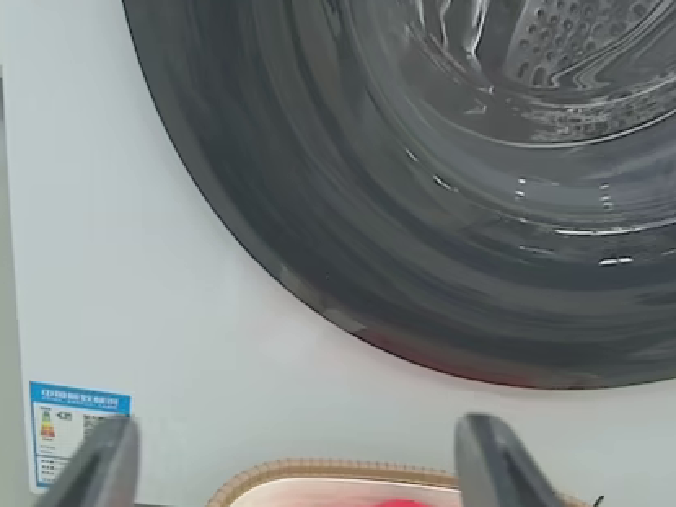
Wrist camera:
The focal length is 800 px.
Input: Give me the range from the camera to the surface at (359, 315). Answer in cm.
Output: Around 48.3 cm.
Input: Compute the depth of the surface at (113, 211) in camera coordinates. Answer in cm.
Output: Roughly 49.0 cm.
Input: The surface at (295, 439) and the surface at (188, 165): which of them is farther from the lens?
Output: The farther one is the surface at (295, 439).
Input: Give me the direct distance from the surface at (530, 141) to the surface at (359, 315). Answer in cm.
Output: Approximately 13.9 cm.
